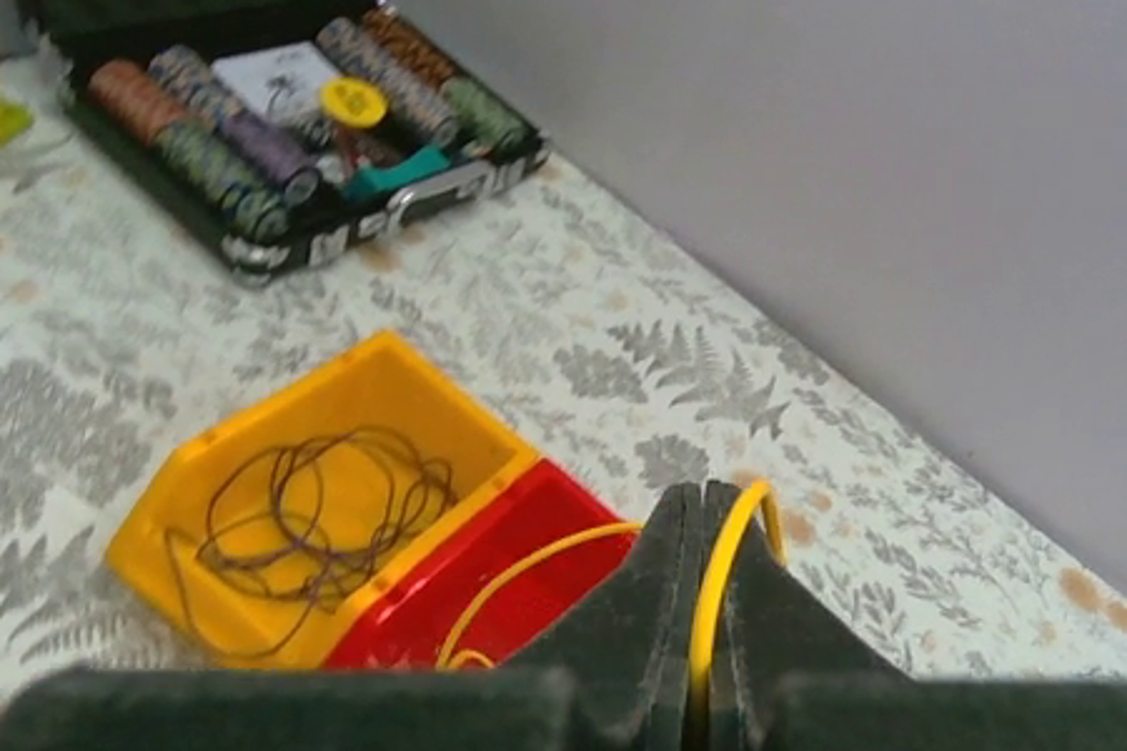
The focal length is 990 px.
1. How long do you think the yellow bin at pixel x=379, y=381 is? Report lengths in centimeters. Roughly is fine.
roughly 18 cm
